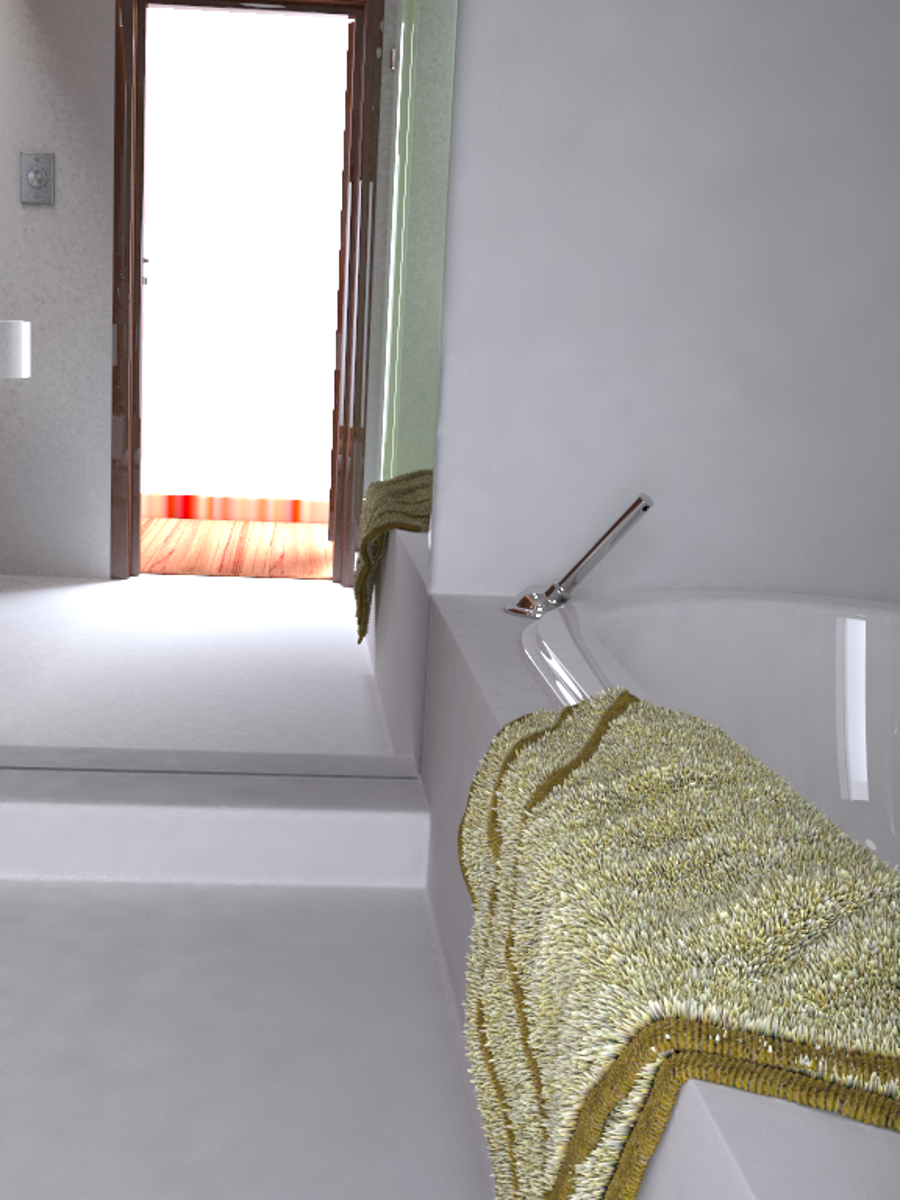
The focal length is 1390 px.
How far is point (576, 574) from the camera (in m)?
2.125
